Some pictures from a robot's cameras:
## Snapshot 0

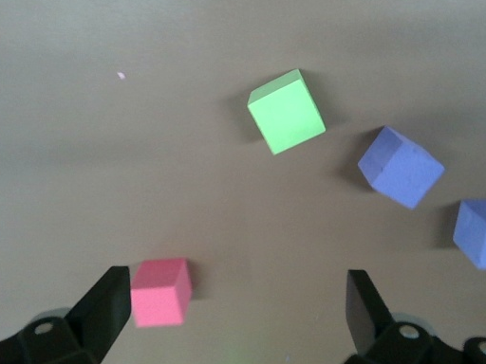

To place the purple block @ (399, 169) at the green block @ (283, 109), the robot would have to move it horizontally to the left in the image.
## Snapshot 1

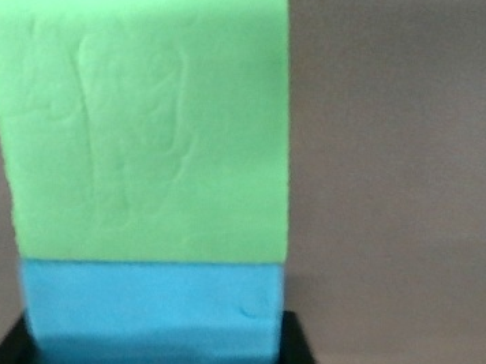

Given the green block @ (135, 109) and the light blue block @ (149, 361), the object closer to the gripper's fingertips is the light blue block.
